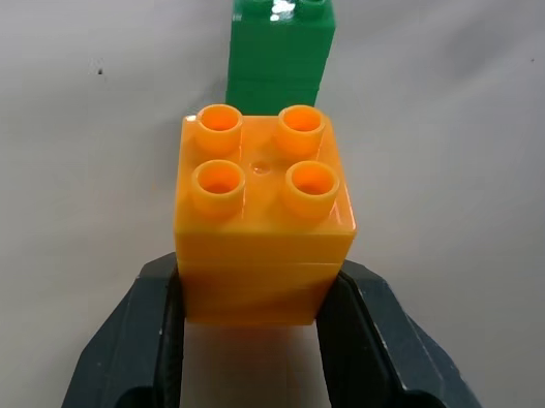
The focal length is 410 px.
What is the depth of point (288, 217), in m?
0.074
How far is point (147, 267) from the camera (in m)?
0.085
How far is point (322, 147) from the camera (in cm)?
8.4
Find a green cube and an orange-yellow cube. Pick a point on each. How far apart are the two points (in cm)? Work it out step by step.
Green cube: at (282, 44), depth ≈ 12.1 cm
Orange-yellow cube: at (264, 220), depth ≈ 7.4 cm
Offset across the image ≈ 5.6 cm
Depth offset = 12.1 - 7.4 = 4.7 cm
Total distance = √(offset across the image² + depth offset²) = √(5.6² + 4.7²) = 7.3 cm
